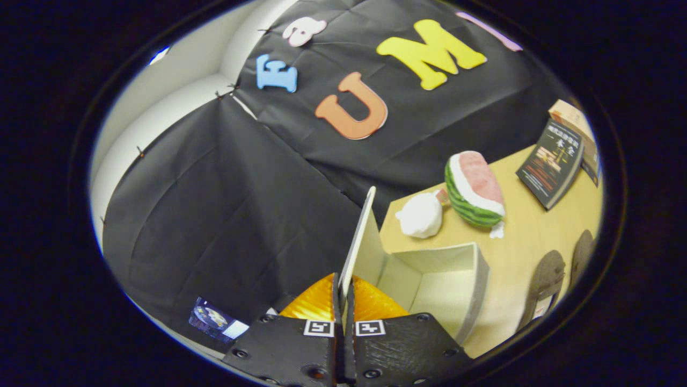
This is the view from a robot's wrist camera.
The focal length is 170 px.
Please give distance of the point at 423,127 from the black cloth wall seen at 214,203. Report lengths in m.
1.061 m
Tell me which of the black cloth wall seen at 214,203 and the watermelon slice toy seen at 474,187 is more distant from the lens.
the black cloth wall
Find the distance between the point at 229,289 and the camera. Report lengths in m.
0.617 m
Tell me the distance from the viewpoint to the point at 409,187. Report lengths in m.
0.853 m
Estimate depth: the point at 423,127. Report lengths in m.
0.614 m
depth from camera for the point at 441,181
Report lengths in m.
0.740 m
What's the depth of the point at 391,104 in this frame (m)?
0.603 m
